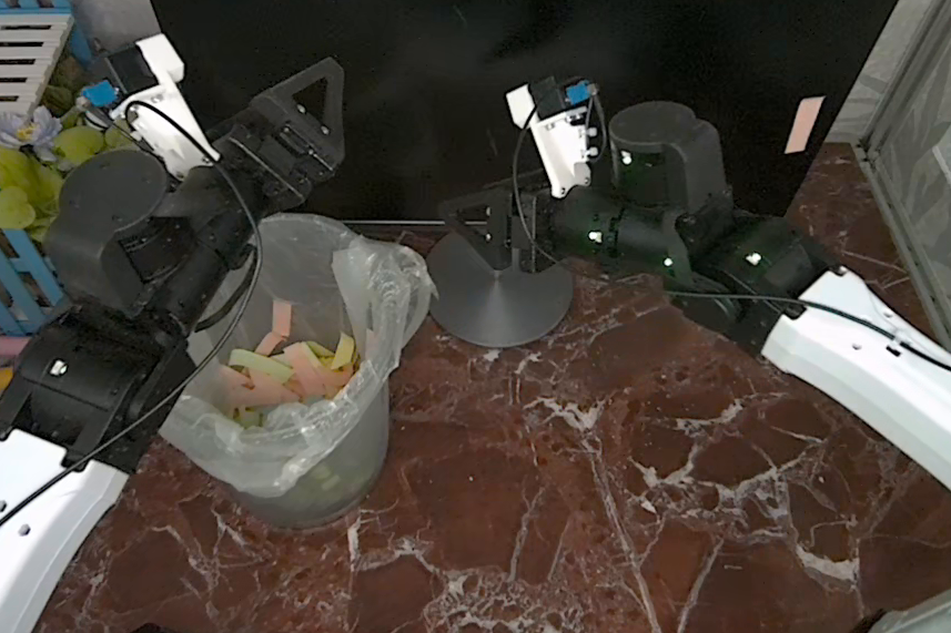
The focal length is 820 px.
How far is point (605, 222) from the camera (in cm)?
60.8
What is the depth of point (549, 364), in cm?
99.5
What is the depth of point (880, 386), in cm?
47.3
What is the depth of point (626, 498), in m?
0.894
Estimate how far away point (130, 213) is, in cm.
42.4
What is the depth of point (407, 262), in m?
0.851
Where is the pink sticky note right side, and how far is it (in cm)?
(798, 140), 79.1 cm
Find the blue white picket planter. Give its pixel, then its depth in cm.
(9, 64), 93.8 cm
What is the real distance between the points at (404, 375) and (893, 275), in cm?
66.3
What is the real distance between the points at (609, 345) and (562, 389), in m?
0.090
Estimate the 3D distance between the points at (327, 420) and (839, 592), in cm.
56.8
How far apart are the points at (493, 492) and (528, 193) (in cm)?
44.1
